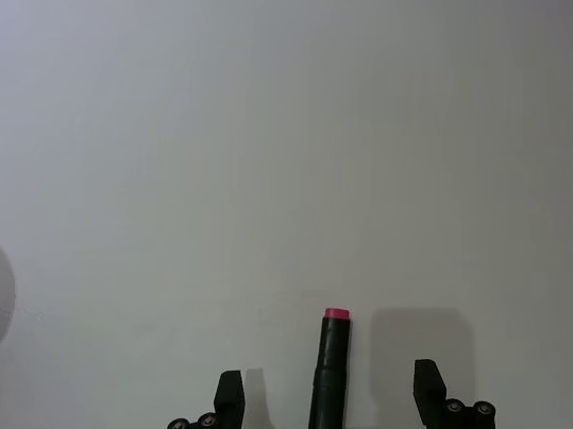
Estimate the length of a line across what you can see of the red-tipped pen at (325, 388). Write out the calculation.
Real size ≈ 1.7 cm
Endpoints: (312, 387), (347, 391)
Size in pixels = sqrt((347 - 312)^2 + (391 - 387)^2) = 35 px
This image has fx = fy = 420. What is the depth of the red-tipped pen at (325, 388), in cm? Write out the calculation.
Distance from the camera = focal length * real size / size in pixels = 420 * 1.7 / 35 = 20.4 cm
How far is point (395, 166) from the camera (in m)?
0.249
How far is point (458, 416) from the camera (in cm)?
14.2
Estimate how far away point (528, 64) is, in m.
0.275
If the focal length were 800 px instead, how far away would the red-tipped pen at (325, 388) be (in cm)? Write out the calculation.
Distance from the camera = focal length * real size / size in pixels = 800 * 1.7 / 35 = 38.9 cm
